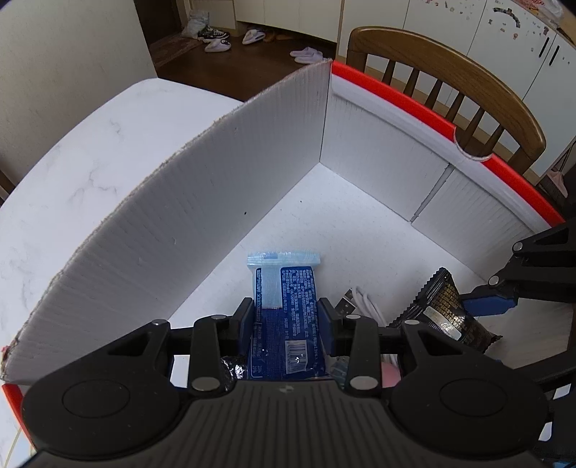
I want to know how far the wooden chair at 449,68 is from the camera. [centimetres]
38.6 cm or so.

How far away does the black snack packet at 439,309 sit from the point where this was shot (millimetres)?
It's roughly 142 mm from the lens.

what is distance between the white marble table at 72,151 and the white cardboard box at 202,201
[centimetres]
I'd say 30.2 cm.

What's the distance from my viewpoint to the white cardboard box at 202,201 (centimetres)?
The camera is 14.5 cm from the white cardboard box at 202,201.

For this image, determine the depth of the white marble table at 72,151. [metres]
That's 0.275 m.

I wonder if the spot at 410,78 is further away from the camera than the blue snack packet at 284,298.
Yes.

